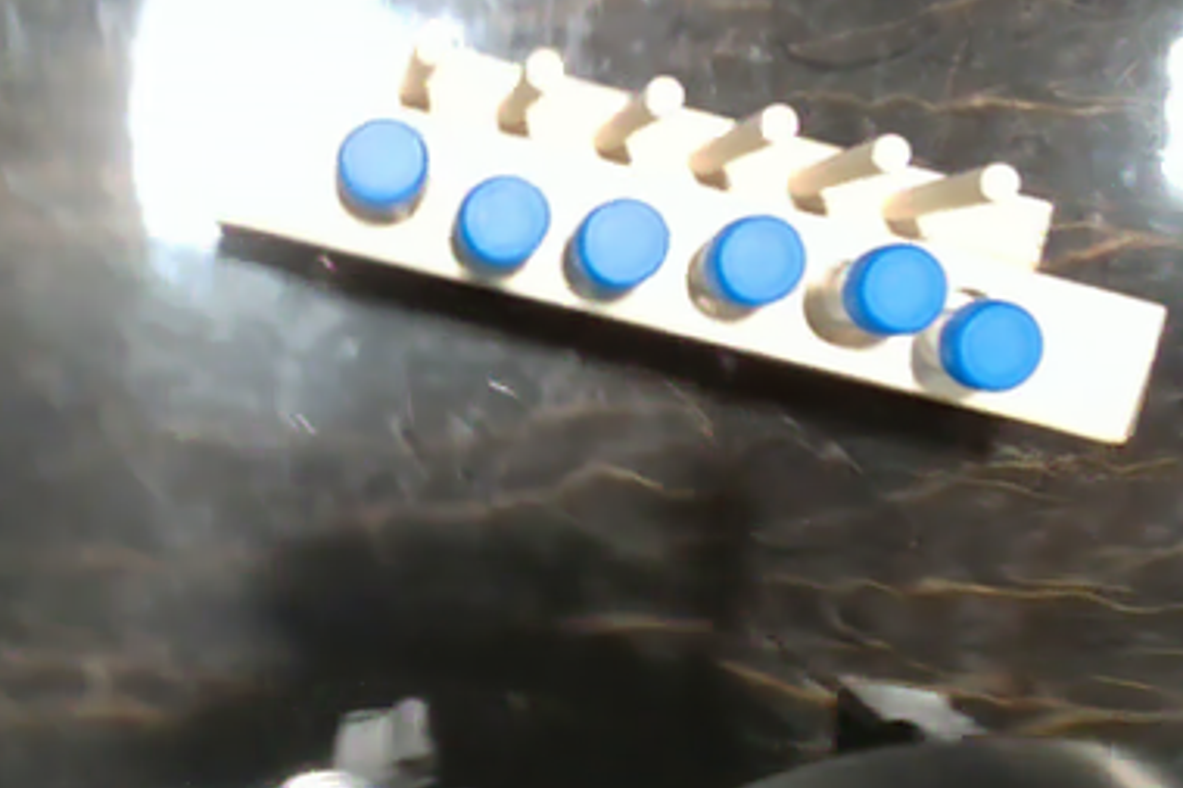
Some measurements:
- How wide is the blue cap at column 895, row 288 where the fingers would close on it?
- roughly 0.8 in
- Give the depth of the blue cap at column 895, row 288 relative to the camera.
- roughly 12.3 in
